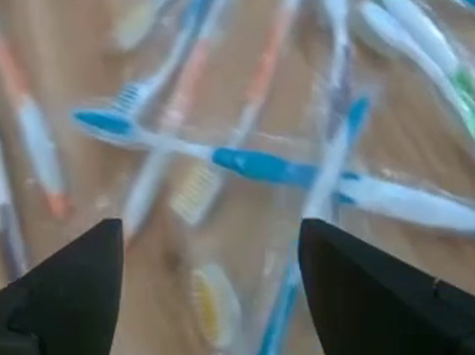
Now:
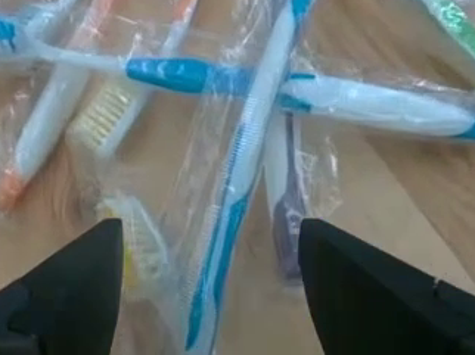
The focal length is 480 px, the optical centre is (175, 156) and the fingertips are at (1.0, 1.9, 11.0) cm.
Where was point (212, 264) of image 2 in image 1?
[276, 324]
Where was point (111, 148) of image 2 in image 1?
[199, 221]
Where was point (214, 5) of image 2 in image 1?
[281, 93]
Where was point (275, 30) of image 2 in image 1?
[334, 137]
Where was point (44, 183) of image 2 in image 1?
[146, 242]
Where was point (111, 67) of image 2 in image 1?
[200, 154]
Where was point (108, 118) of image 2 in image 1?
[198, 198]
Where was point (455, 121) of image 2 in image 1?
[468, 220]
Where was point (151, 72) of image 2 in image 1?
[232, 162]
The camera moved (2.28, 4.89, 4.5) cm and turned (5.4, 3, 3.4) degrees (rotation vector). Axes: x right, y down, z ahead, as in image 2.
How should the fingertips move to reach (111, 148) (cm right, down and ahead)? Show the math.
Same point in image 1: (199, 221)
Lens distortion: small
Without the rotation = (199, 221) rotated by (-5.4, -3, -3.4) degrees = (179, 267)
Shift in y = 267 - 148 = 119 px
Pixels from centre = 267 - 156 = 111 px
Depth = (focal length * move down - pixels from centre * move ahead) / shift = (480 * 4.89 - 111 * 4.5) / 119 = (2347.2 - 499.5) / 119 = 1847.7 / 119 = 15.5 cm
Right of the camera = (x - centre x) * depth / focal length = (111 - 175) * 15.5 / 480 = -2.1 cm
Down from the camera = (y - centre y) * depth / focal length = (148 - 156) * 15.5 / 480 = -0.3 cm
From the fingertips = (right, down, depth) - fingertips = (-2.1, -0.3, 15.5) - (1.0, 1.9, 11.0) = (-3.1, -2.2, 4.5) cm
If I closed now, would that point be between the fingertips? no
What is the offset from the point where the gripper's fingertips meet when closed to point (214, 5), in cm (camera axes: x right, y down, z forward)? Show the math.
Same point in image 1: (281, 93)
Lens distortion: small
Without the rotation = (281, 93) rotated by (-5.4, -3, -3.4) degrees = (252, 134)
Shift in y = 134 - 5 = 129 px
Pixels from centre = 134 - 156 = -22 px
Depth = (focal length * move down - pixels from centre * move ahead) / shift = (480 * 4.89 - (-22) * 4.5) / 129 = (2347.2 - (-99)) / 129 = 2446.2 / 129 = 19.0 cm
Right of the camera = (x - centre x) * depth / focal length = (214 - 175) * 19.0 / 480 = 1.5 cm
Down from the camera = (y - centre y) * depth / focal length = (5 - 156) * 19.0 / 480 = -6.0 cm
From the fingertips = (right, down, depth) - fingertips = (1.5, -6.0, 19.0) - (1.0, 1.9, 11.0) = (0.5, -7.9, 8.0) cm
If I closed now, would that point be between the fingertips? no
